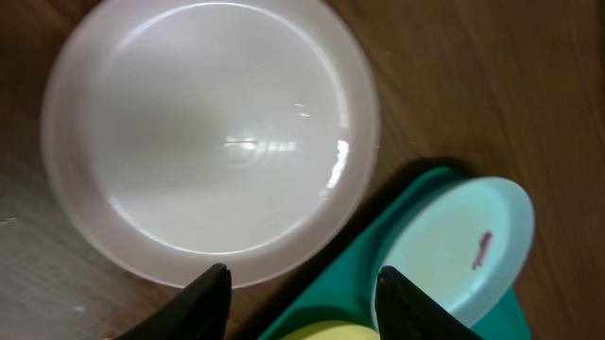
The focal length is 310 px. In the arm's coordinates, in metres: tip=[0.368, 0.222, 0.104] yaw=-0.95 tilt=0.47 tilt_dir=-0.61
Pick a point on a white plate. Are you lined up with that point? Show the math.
White plate: pixel (211, 128)
Spot straight below the gripper: (225, 175)
Gap right in the picture ≈ -0.006 m
Gap up in the picture ≈ 0.030 m
Picture right, in the arm's axes = (cos(yaw), sin(yaw)) = (cos(-0.95), sin(-0.95)) = (0.582, -0.813)
Picture up, in the arm's axes = (-sin(yaw), cos(yaw)) = (0.813, 0.582)
Move = gap right * picture right + gap up * picture up = -0.006 * (0.582, -0.813) + 0.030 * (0.813, 0.582) = (0.021, 0.022) m
Target = tip + move = (0.368, 0.222) + (0.021, 0.022) = (0.389, 0.244) m
Length of the move = sqrt(0.021^2 + 0.022^2) = 0.030 m
Lined up (within 0.02 m)? 0.030 >= 0.02, so no
